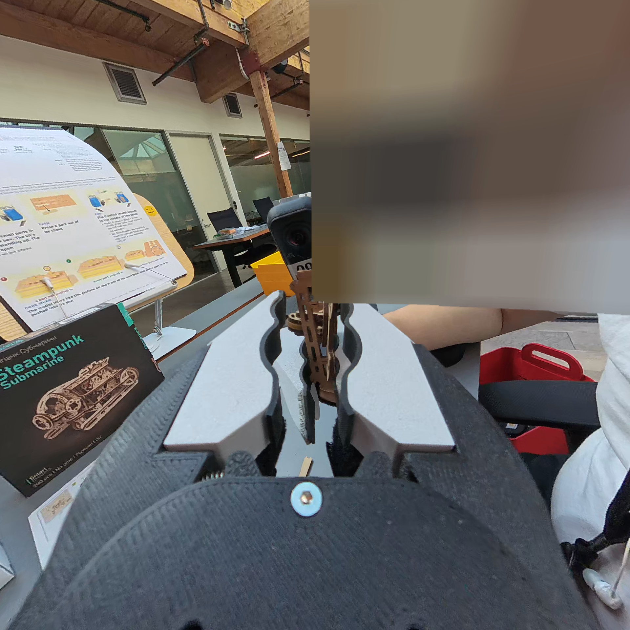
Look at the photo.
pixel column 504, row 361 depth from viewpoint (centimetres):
109.4
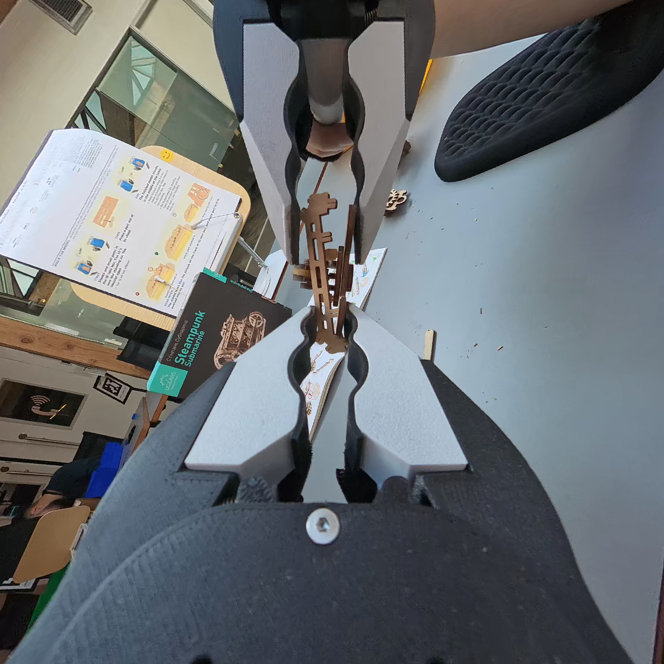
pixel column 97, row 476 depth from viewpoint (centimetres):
170.0
